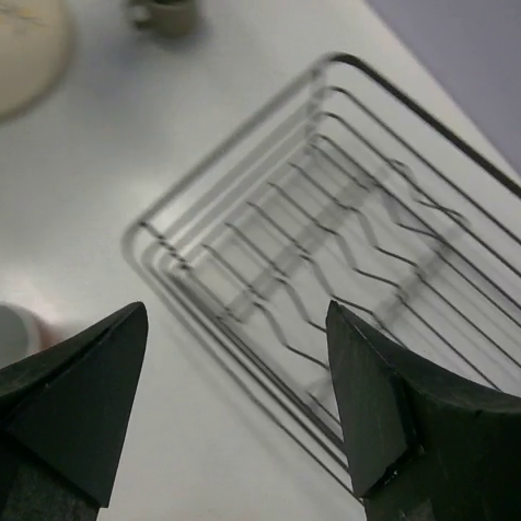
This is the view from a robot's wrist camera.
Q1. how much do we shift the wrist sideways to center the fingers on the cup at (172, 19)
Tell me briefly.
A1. 81 millimetres to the left.

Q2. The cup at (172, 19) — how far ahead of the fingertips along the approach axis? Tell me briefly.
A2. Around 407 millimetres to go.

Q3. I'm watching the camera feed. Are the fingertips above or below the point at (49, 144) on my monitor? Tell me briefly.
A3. The fingertips appear below the point at (49, 144) in the image.

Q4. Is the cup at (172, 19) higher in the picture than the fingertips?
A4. Yes.

